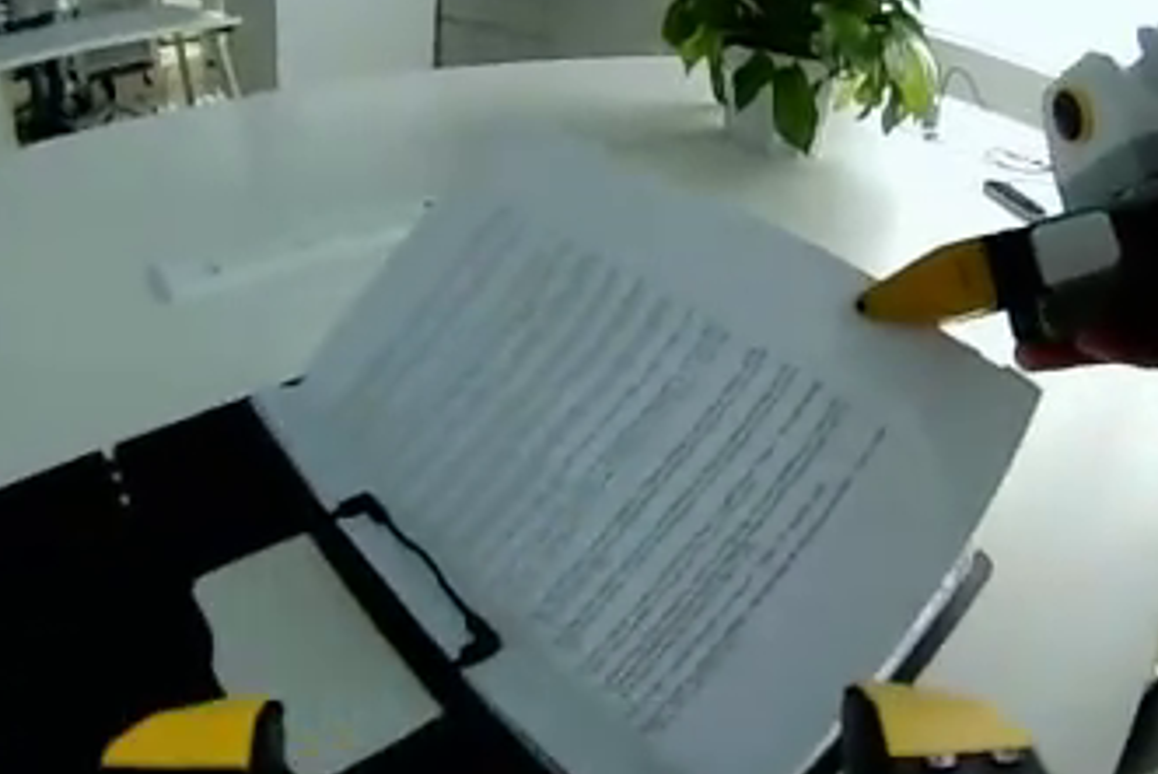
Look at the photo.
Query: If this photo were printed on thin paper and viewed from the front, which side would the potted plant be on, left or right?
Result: right
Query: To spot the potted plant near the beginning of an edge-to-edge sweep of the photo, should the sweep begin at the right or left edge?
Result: right
